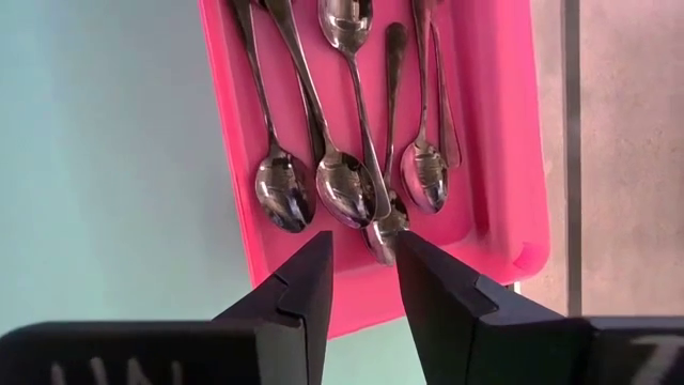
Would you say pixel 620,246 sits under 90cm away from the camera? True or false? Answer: false
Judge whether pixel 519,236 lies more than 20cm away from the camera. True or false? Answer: true
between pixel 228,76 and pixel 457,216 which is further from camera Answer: pixel 457,216
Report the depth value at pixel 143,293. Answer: 21.7cm
